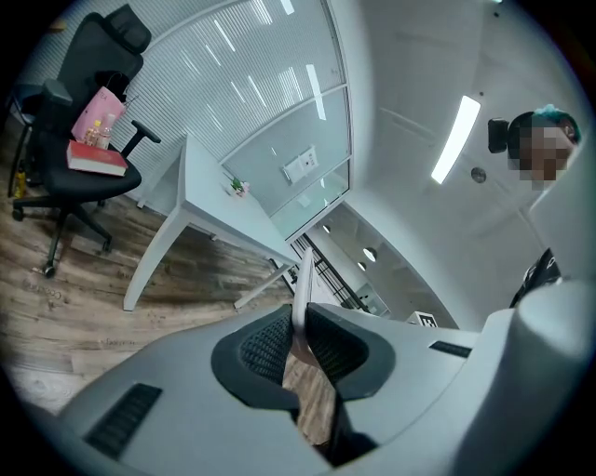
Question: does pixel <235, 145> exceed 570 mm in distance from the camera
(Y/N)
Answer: Y

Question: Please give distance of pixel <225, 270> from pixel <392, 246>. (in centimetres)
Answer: around 302.8 cm

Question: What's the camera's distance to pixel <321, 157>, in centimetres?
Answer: around 184.2 cm

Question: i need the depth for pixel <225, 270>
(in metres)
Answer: around 1.520 m

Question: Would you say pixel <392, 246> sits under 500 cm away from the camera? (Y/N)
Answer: Y

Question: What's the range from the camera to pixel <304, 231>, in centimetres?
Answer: around 314.6 cm

